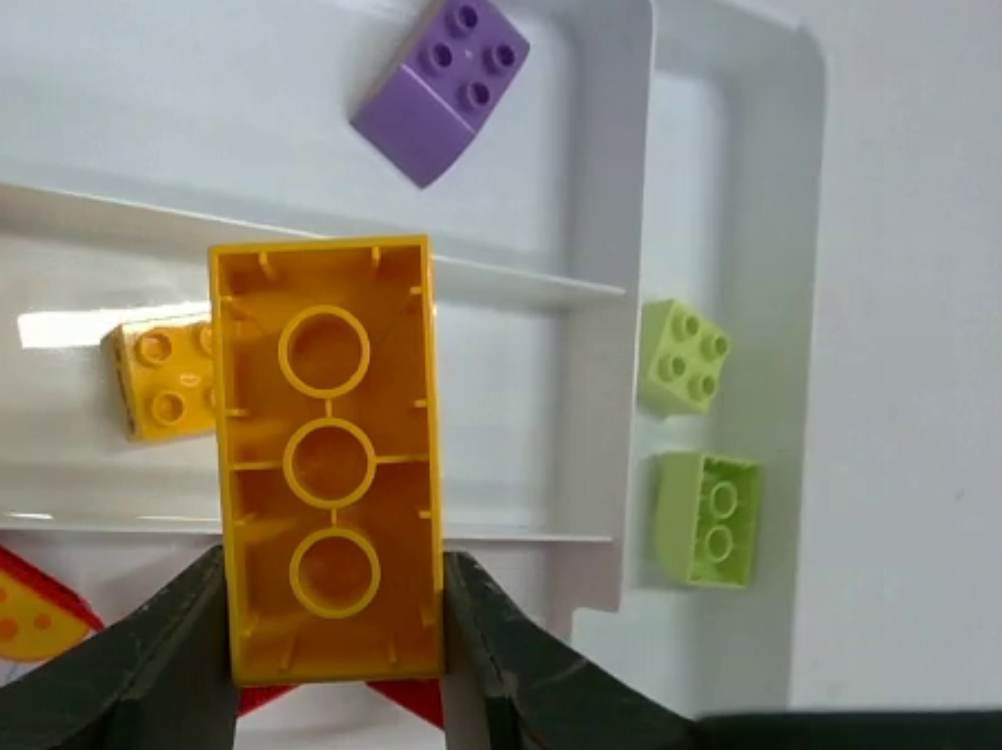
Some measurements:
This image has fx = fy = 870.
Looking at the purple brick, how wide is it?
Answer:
Just about 3.1 cm.
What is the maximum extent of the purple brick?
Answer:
That's around 5.7 cm.
